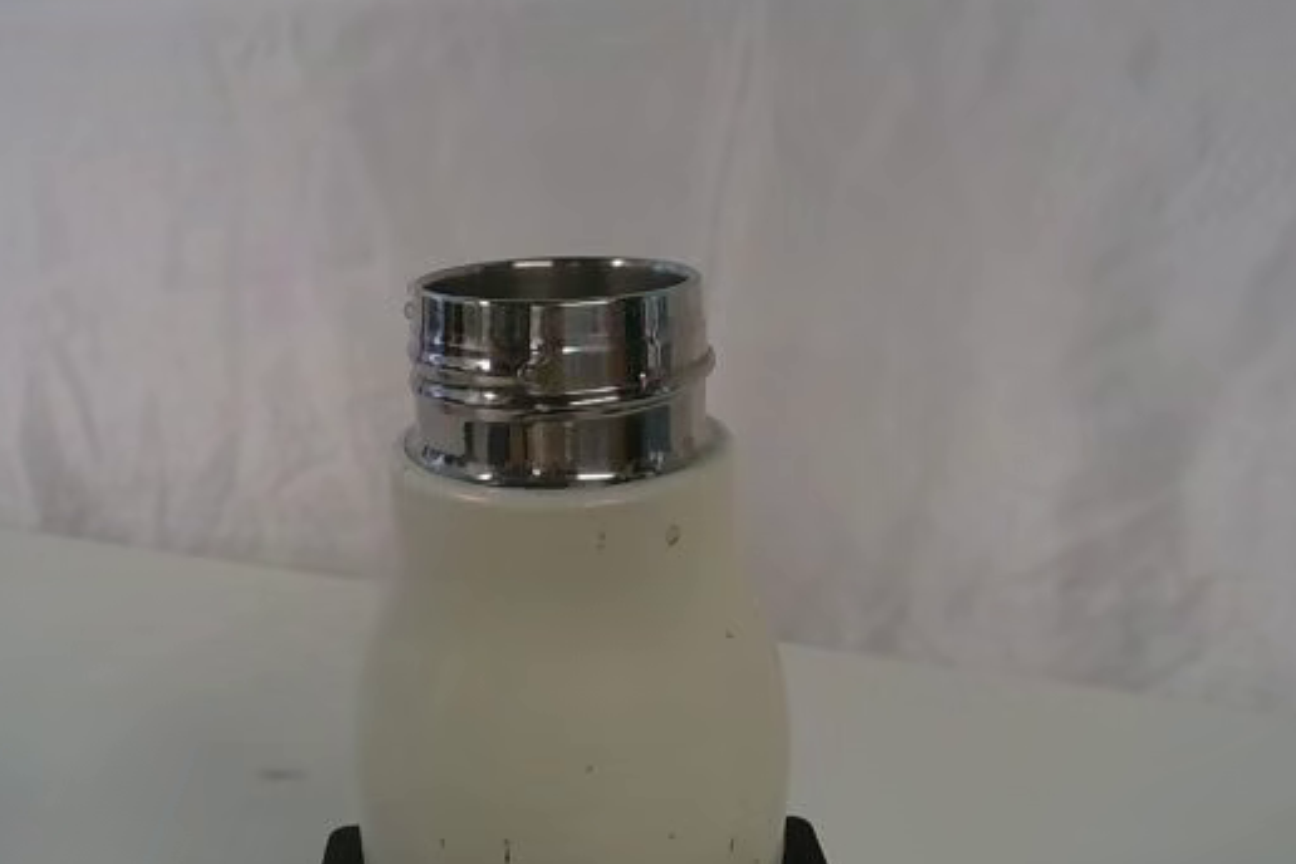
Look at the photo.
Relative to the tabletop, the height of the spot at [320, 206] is 190mm.
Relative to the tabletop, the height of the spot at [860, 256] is 173mm.
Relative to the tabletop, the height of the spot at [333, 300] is 139mm.
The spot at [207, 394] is 78mm above the tabletop.
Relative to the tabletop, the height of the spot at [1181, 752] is 0mm.
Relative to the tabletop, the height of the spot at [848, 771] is 0mm.
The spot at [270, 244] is 169mm above the tabletop.
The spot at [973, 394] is 111mm above the tabletop.
